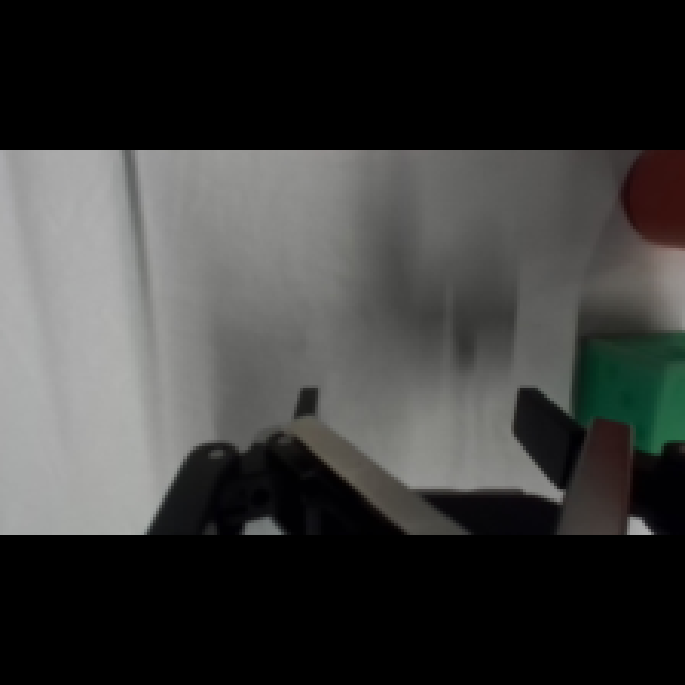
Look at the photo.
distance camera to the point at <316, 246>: 19 cm
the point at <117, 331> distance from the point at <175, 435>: 6 cm
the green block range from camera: 17 cm
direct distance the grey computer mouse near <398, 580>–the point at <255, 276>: not in the image
